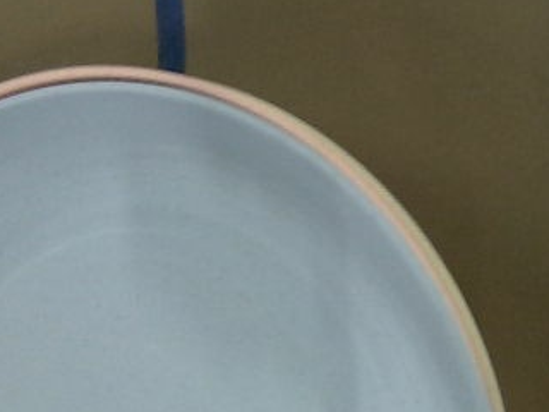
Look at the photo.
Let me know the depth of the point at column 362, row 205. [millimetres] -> About 200 mm
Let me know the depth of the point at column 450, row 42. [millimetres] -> About 223 mm
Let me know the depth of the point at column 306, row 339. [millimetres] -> About 221 mm
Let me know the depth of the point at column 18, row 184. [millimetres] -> About 237 mm
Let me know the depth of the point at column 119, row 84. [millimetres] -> About 216 mm
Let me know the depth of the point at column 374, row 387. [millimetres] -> About 213 mm
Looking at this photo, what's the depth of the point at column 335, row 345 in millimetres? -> About 217 mm
